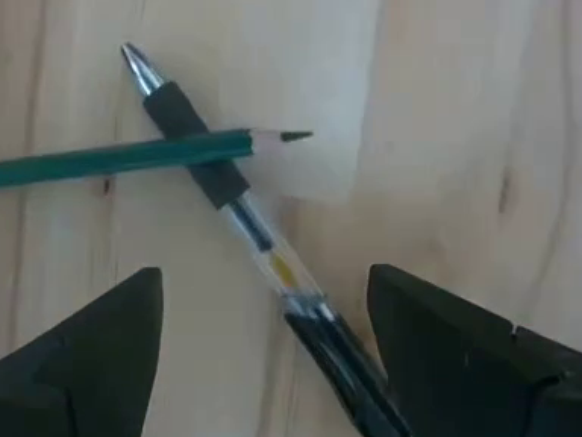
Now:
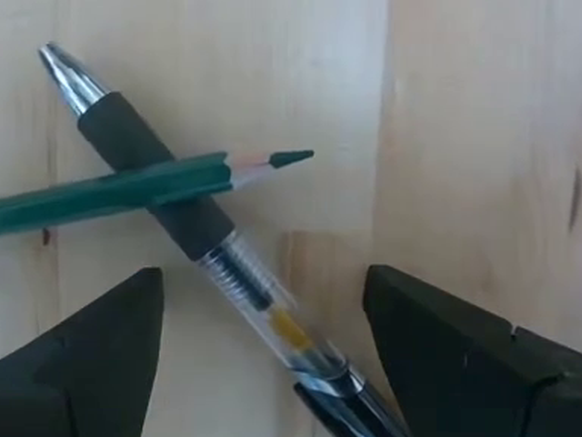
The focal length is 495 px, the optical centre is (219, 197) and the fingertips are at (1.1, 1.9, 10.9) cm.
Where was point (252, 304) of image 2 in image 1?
[257, 245]
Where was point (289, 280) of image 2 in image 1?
[286, 232]
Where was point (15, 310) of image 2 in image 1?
[77, 238]
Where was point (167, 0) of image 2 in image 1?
[216, 20]
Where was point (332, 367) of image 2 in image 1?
[313, 300]
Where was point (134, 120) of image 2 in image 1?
[183, 102]
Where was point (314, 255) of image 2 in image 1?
[305, 216]
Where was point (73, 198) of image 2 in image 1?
[130, 154]
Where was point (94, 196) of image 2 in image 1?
[146, 154]
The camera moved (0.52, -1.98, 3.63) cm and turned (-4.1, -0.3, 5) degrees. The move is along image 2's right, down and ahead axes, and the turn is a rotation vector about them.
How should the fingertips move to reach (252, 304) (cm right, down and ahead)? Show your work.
Match in image 1: (257, 245)
Lens distortion: small
Without the rotation = (257, 245) rotated by (4.1, 0.3, -5) degrees = (262, 206)
Shift in y = 206 − 304 = -98 px
Pixels from centre = 206 − 197 = 9 px
Depth = (focal length × move down − pixels from centre × move ahead) / shift = (495 × (-1.98) − 9 × 3.63) / (-98) = (-980.1 − 32.67) / (-98) = -1012.77 / (-98) = 10.3 cm
Right of the camera = (x − centre x) × depth / focal length = (252 − 219) × 10.3 / 495 = 0.7 cm
Down from the camera = (y − centre y) × depth / focal length = (304 − 197) × 10.3 / 495 = 2.2 cm
Offset = (right, down, depth) − fingertips = (0.7, 2.2, 10.3) − (1.1, 1.9, 10.9) = (-0.4, 0.3, -0.6) cm
Would the fingertips close on that exact spot? yes
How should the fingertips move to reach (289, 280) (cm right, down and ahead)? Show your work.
Match in image 1: (286, 232)
Lens distortion: small
Without the rotation = (286, 232) rotated by (4.1, 0.3, -5) degrees = (290, 191)
Shift in y = 191 − 280 = -89 px
Pixels from centre = 191 − 197 = -6 px
Depth = (focal length × move down − pixels from centre × move ahead) / shift = (495 × (-1.98) − (-6) × 3.63) / (-89) = (-980.1 − (-21.78)) / (-89) = -958.32 / (-89) = 10.8 cm
Right of the camera = (x − centre x) × depth / focal length = (289 − 219) × 10.8 / 495 = 1.5 cm
Down from the camera = (y − centre y) × depth / focal length = (280 − 197) × 10.8 / 495 = 1.8 cm
Offset = (right, down, depth) − fingertips = (1.5, 1.8, 10.8) − (1.1, 1.9, 10.9) = (0.4, -0.1, -0.1) cm
Would the fingertips close on that exact spot? yes
